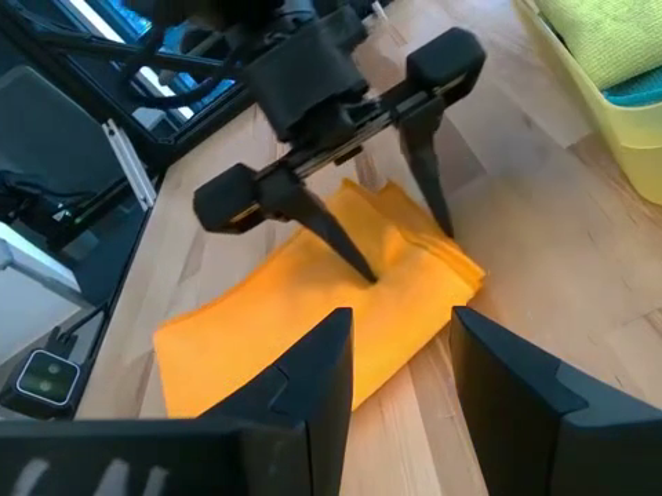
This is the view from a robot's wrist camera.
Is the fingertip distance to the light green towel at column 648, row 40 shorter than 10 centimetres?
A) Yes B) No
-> B) No
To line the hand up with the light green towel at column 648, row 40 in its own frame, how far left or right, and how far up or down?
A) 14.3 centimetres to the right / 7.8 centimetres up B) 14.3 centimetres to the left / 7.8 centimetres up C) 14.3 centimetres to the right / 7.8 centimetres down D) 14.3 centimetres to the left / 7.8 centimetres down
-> A) 14.3 centimetres to the right / 7.8 centimetres up
